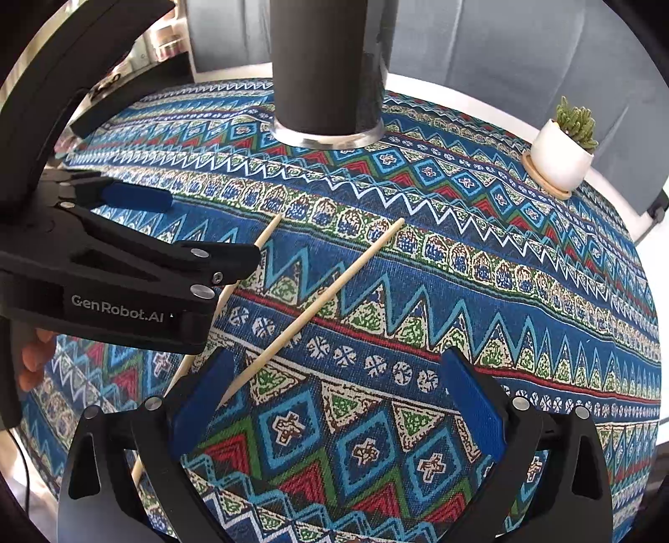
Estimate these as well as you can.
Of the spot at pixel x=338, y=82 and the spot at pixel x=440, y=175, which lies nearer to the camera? spot at pixel x=338, y=82
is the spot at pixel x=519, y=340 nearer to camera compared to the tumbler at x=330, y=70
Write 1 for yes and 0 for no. 1
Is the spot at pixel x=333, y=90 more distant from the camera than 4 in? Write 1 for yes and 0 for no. 1
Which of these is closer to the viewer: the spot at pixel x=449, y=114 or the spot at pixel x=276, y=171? spot at pixel x=276, y=171
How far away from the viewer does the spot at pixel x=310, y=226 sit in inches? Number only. 6.2
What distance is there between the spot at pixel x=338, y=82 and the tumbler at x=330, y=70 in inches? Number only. 0.5
